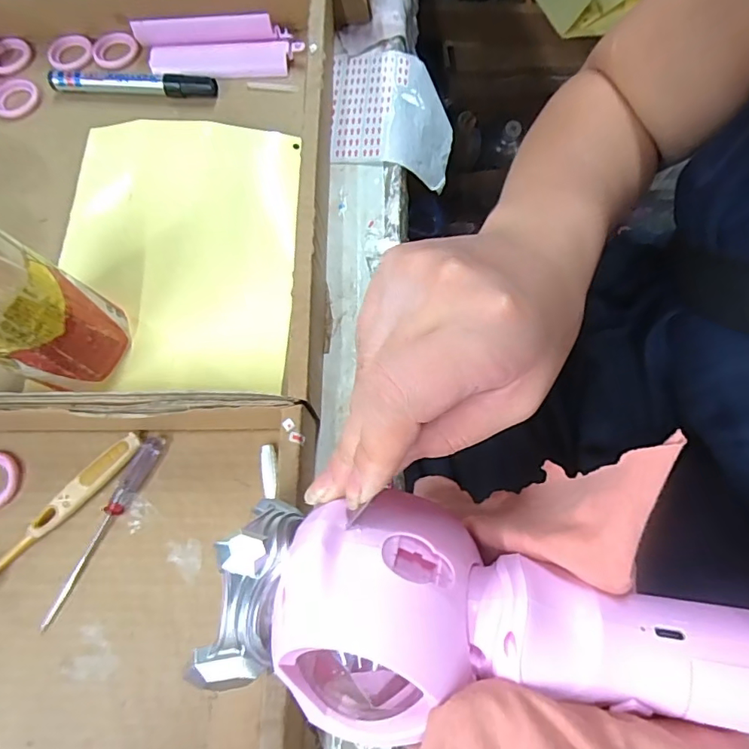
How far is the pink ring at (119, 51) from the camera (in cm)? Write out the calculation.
Edge pixels: (92, 51), (140, 51)
Physical span across the view ≈ 4.0 cm
Span in pixels = 140 - 92 = 48 px
Focal length ≈ 500 px
Distance from the camera = focal length · physical span / span in pixels = 500 · 4.0 / 48 = 41.7 cm
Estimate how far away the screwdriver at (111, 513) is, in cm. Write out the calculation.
Edge pixels: (163, 436), (40, 629)
Physical span across the view ≈ 13.8 cm
Span in pixels = √((163 - 40)² + (629 - 436)²) = 229 px
Distance from the camera = focal length · physical span / span in pixels = 500 · 13.8 / 229 = 30.1 cm
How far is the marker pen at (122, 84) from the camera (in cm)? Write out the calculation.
Edge pixels: (48, 83), (218, 87)
Physical span across the view ≈ 13.6 cm
Span in pixels = √((218 - 48)² + (87 - 83)²) = 170 px
Distance from the camera = focal length · physical span / span in pixels = 500 · 13.6 / 170 = 40.0 cm
